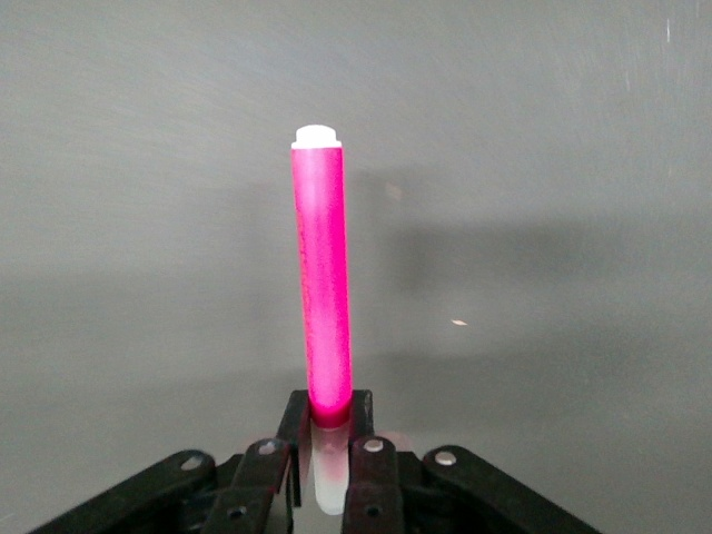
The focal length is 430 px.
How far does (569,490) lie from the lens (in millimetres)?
245

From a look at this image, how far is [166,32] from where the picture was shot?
192mm

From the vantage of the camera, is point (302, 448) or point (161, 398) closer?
point (302, 448)

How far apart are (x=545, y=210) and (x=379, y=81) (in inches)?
3.97

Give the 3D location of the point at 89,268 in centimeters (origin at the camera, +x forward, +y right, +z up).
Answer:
(21.4, -13.5, 0.2)

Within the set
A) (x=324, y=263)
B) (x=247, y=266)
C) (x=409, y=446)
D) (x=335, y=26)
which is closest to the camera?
(x=324, y=263)

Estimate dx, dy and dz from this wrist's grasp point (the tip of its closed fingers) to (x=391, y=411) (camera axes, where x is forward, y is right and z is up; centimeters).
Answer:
(6.8, 2.7, -1.3)

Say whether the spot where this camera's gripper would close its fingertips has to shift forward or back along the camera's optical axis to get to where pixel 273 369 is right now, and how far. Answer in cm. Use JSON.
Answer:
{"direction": "forward", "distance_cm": 6.2}

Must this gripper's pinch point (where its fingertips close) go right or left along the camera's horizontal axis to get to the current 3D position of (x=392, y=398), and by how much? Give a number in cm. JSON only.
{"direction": "right", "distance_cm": 2.8}

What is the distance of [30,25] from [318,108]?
13.2cm

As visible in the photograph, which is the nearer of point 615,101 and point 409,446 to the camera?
point 615,101

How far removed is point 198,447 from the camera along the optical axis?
0.24 m

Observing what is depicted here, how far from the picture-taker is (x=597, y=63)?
19.6cm

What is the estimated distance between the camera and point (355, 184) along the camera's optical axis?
0.679ft

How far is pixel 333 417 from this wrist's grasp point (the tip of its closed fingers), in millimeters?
25

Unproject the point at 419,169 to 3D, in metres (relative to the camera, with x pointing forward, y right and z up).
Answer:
(0.206, 0.029, 0.049)

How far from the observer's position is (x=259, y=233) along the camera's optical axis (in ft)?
0.69

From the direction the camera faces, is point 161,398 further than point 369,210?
Yes

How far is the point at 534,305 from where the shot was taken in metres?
0.22

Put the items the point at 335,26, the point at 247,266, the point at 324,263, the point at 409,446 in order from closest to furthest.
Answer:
1. the point at 324,263
2. the point at 335,26
3. the point at 247,266
4. the point at 409,446

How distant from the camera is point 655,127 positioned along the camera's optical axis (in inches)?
7.98

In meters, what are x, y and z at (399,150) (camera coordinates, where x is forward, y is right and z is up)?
(0.204, 0.019, 0.057)

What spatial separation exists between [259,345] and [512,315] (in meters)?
0.13

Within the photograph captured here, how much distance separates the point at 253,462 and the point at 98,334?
15.4 cm

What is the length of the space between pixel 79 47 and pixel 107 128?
1.41 inches

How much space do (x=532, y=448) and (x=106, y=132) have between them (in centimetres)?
27.3

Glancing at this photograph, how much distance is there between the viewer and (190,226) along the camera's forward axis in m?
0.21
